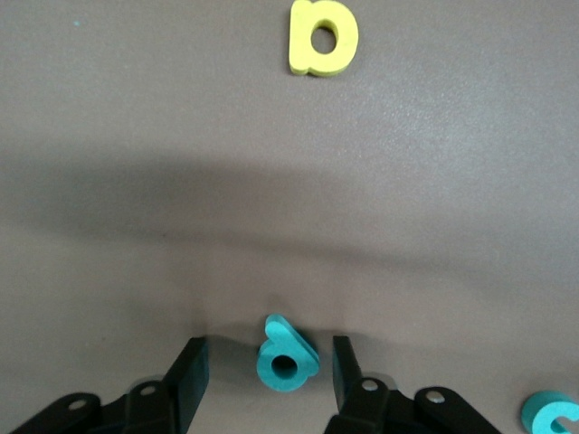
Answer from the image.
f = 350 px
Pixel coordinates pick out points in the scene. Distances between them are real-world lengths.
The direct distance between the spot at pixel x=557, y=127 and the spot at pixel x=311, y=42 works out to 0.106 meters.
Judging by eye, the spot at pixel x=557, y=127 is 0.142 meters from the camera.
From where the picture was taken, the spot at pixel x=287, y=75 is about 0.135 meters away.
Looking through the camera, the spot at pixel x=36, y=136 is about 0.136 meters away.
